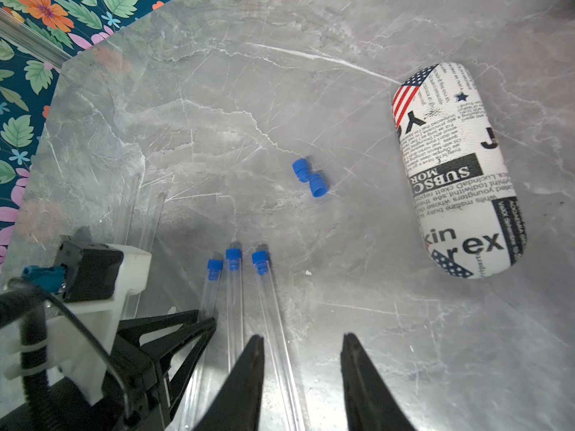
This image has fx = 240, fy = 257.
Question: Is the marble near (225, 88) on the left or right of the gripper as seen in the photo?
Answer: Left

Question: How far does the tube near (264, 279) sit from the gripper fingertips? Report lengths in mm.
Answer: 155 mm

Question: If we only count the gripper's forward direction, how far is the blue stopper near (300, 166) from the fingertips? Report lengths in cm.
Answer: 17.4 cm

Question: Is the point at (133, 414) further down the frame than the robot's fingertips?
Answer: Yes

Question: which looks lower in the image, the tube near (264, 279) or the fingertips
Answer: The fingertips

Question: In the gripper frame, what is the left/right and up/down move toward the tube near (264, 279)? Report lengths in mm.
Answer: 33 mm to the left / 81 mm down

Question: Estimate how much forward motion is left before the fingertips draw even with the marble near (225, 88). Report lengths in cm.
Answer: 31.1 cm

